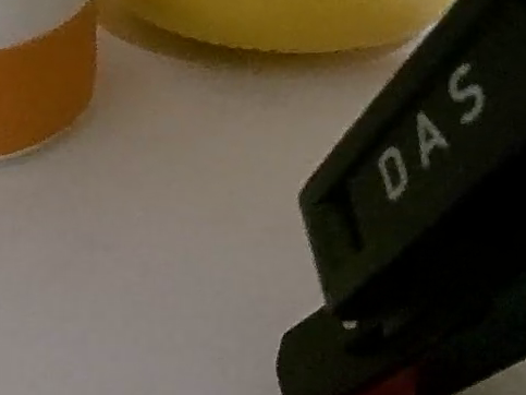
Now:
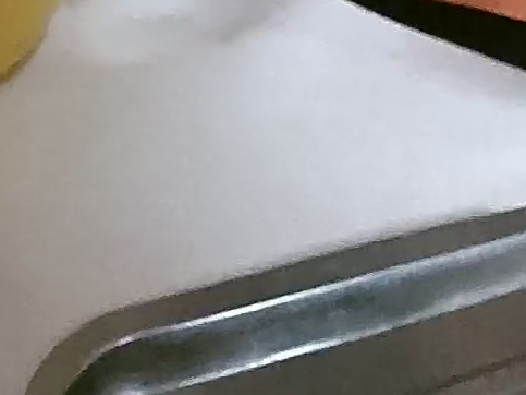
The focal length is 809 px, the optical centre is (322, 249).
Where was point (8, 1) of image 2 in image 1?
out of view
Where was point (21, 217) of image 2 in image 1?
hidden
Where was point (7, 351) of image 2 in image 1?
out of view
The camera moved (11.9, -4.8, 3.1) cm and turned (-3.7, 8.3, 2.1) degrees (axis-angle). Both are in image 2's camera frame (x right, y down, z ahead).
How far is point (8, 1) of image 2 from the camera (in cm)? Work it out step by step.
Match in image 1: out of view, so can't triangulate
Depth by eye ≈ 25.8 cm
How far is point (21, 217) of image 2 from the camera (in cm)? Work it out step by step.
Match in image 1: hidden, so can't triangulate
Depth by eye ≈ 25.4 cm
